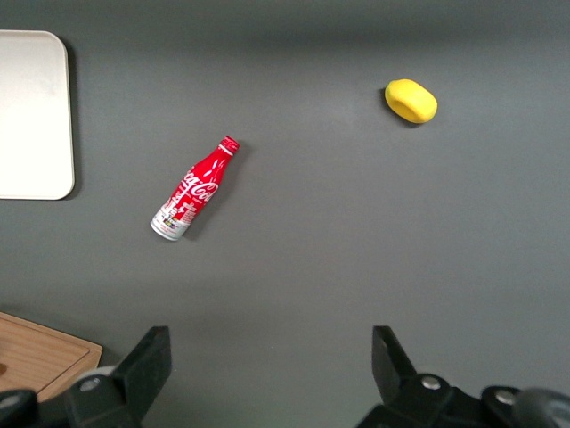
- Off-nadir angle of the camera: 8°
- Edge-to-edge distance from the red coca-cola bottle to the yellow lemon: 24.2 centimeters
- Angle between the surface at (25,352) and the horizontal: 61°
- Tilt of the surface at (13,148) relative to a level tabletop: 2°
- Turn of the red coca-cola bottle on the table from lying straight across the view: 49°
